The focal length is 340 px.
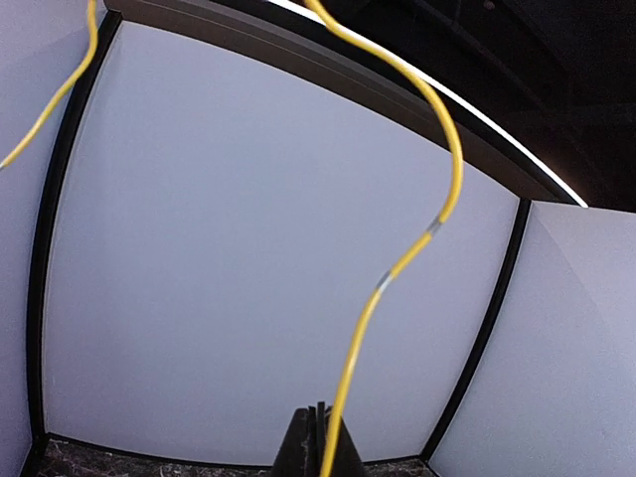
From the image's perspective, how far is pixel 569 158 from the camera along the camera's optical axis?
2.617 meters

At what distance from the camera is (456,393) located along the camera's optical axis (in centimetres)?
98.9

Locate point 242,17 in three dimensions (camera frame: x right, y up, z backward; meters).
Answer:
(-0.518, 1.729, -2.233)

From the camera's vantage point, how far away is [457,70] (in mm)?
2574

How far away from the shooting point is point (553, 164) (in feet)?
9.372

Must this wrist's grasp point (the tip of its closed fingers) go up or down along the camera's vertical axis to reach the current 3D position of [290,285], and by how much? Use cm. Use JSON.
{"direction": "down", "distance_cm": 4.4}

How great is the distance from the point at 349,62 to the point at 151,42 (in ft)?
7.754

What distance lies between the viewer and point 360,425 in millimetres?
878

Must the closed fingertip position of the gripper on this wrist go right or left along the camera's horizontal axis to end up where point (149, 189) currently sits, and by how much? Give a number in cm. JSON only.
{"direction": "left", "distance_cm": 30.6}

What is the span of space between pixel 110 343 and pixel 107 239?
219 mm

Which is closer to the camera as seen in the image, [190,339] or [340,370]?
[190,339]

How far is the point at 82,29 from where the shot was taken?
40.5 centimetres

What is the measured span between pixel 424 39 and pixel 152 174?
2.747 metres

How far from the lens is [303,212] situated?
0.711 metres

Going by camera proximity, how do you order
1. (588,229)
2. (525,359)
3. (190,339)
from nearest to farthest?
(190,339), (588,229), (525,359)

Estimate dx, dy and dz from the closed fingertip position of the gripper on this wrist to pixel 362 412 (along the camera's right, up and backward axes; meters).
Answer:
(0.146, -0.433, -0.777)

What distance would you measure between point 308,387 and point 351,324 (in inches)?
7.50

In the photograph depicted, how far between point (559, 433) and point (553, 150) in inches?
118.00

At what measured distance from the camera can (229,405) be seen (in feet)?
2.375

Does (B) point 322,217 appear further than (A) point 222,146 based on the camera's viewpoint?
Yes

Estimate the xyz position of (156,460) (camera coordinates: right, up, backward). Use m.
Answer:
(-0.368, -0.530, -0.644)

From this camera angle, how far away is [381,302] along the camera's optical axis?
82.2cm

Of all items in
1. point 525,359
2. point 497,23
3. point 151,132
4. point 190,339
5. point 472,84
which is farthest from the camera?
point 472,84

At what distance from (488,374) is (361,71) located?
2495mm

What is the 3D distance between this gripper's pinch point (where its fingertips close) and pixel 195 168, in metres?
0.602

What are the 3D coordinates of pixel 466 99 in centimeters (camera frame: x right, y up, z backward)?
(138.9, 123.7, -262.7)

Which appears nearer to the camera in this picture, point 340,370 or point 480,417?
point 340,370
